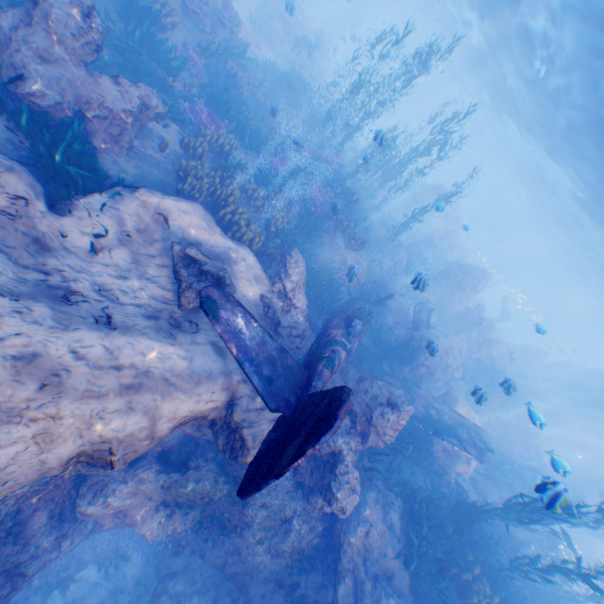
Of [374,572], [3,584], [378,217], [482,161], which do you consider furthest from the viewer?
[482,161]

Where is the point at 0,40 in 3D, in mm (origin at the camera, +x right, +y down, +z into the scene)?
(-6037, -5244, 6047)

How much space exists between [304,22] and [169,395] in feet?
117

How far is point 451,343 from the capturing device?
16438mm

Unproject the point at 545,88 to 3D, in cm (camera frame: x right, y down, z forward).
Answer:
(1536, -1351, 1909)

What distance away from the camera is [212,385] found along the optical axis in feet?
19.2

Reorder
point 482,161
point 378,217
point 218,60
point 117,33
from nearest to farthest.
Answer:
1. point 117,33
2. point 218,60
3. point 378,217
4. point 482,161

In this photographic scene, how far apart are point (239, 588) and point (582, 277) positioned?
172 ft

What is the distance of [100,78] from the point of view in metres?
6.83

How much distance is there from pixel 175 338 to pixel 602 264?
131ft

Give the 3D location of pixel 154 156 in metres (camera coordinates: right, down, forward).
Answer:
(-4.27, -4.22, 8.73)

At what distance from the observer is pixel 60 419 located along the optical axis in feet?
13.3

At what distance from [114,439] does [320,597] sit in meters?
8.18

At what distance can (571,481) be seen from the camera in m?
22.7

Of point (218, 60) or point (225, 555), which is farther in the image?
point (218, 60)

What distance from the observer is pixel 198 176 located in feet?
30.6

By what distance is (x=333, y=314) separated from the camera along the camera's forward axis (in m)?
10.1

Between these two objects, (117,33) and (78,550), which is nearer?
(117,33)

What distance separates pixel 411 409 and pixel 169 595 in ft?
31.0

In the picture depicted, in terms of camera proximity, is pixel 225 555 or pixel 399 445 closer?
pixel 225 555

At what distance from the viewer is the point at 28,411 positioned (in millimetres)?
3838

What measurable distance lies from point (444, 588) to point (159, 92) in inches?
685

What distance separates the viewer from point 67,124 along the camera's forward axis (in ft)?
21.3
